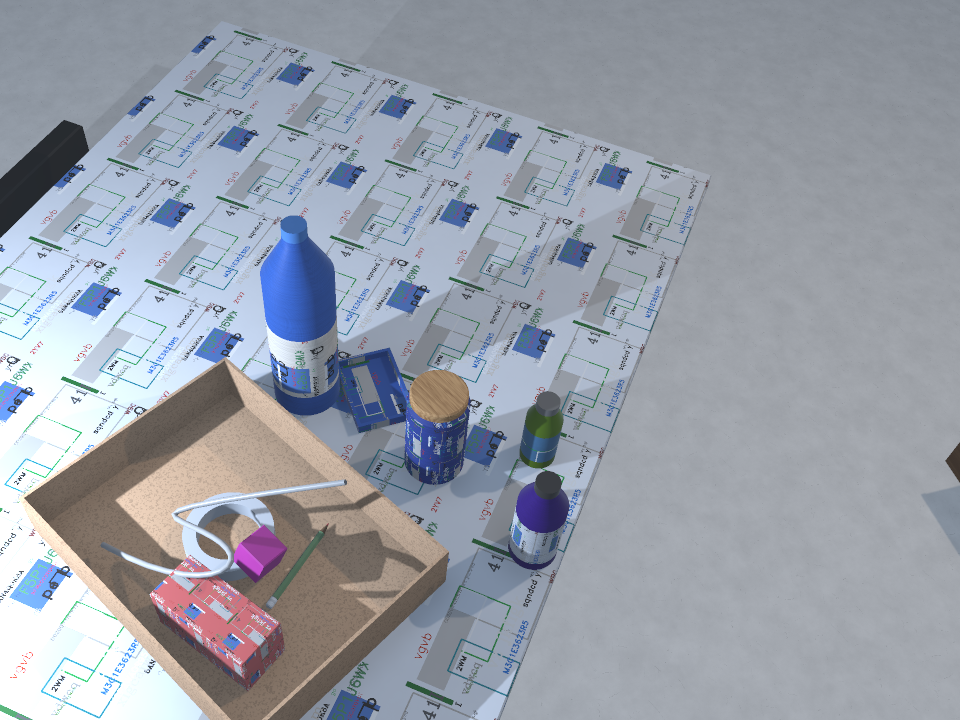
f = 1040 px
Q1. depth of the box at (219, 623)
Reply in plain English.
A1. It's about 112 cm away.

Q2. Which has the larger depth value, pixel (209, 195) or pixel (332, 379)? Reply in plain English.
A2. Pixel (209, 195) is more distant.

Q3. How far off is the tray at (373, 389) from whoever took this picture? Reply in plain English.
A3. Looks like 142 cm.

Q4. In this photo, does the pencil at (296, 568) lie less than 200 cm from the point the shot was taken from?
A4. yes

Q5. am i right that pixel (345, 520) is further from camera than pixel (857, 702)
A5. no

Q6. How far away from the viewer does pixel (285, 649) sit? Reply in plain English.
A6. 118 cm or so.

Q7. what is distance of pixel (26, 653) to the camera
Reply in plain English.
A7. The depth is 116 cm.

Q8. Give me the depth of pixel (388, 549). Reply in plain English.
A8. 127 cm, roughly.

